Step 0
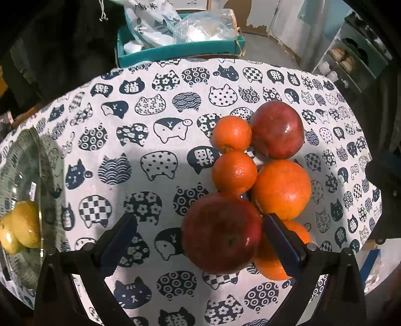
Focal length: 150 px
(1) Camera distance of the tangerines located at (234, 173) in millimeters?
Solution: about 139mm
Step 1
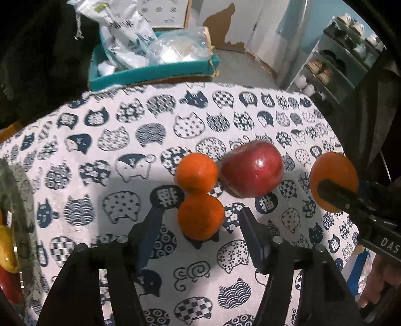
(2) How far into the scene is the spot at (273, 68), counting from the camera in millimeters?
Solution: about 1208mm
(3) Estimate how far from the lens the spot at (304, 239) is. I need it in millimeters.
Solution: about 168mm
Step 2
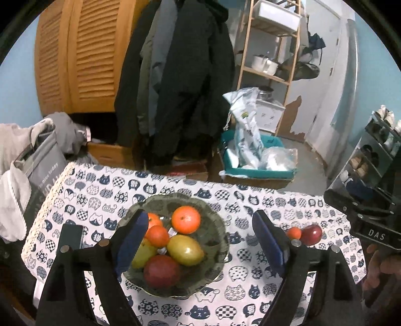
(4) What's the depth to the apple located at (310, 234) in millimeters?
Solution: about 312mm
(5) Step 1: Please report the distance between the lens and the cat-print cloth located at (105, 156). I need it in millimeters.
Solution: about 161mm
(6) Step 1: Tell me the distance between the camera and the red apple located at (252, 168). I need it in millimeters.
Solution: about 140mm
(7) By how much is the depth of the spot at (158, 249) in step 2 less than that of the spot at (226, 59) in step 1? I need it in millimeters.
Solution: 830mm
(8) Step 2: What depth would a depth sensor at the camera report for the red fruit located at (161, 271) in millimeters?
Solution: about 213mm
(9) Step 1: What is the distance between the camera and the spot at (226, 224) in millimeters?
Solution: about 168mm
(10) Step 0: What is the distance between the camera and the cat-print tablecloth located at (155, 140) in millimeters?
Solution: about 173mm
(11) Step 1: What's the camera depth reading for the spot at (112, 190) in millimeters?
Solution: about 148mm
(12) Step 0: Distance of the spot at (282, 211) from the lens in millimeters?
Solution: about 126mm
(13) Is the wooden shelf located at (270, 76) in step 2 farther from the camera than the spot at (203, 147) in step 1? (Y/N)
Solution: Y
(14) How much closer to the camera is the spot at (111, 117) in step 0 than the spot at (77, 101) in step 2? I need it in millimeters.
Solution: 398mm
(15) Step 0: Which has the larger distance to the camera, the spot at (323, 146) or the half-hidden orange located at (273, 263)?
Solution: the spot at (323, 146)
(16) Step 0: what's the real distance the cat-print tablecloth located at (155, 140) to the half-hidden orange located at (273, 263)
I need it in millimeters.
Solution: about 177mm
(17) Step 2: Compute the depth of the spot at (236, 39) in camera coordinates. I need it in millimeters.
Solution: about 713mm
